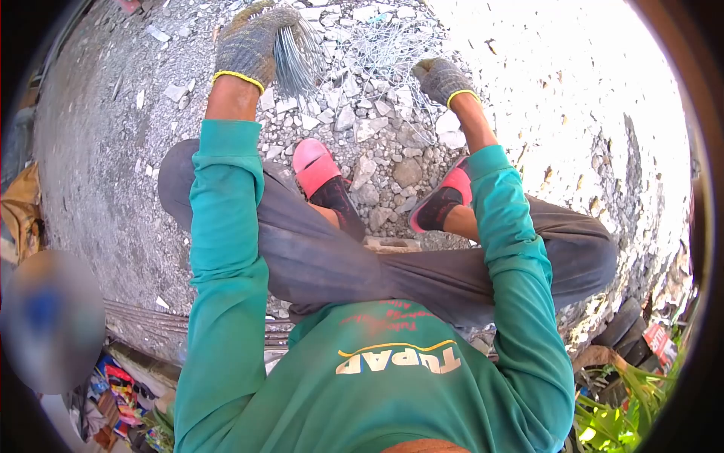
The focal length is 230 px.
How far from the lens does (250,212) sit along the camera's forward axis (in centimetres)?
26.8

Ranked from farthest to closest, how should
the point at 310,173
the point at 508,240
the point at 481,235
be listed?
the point at 310,173 → the point at 481,235 → the point at 508,240

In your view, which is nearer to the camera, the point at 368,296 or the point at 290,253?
the point at 290,253

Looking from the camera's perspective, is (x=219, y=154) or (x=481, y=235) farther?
(x=481, y=235)

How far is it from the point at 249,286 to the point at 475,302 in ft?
1.123

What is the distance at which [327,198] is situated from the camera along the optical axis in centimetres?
59.6

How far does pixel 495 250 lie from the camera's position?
0.305 m

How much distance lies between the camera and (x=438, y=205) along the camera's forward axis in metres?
0.573

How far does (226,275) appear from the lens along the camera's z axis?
24.5cm

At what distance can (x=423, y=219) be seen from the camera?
61.7 centimetres

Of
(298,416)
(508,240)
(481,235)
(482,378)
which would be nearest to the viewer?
(298,416)

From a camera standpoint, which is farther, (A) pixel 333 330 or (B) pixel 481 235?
(B) pixel 481 235

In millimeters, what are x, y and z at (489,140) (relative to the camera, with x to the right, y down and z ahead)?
(207, -138, 289)

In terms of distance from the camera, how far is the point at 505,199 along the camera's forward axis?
0.277 meters

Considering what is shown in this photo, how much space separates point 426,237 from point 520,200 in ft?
1.431

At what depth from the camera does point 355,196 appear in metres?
0.654

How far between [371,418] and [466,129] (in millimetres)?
391

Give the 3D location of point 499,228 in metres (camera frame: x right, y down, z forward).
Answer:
(0.214, -0.004, 0.291)

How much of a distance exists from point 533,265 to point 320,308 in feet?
1.140

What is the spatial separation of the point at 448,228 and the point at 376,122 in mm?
344

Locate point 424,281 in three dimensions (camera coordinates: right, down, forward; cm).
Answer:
(11.5, 8.1, 35.6)

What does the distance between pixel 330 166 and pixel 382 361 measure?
0.490 meters

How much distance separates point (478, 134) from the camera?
291 mm
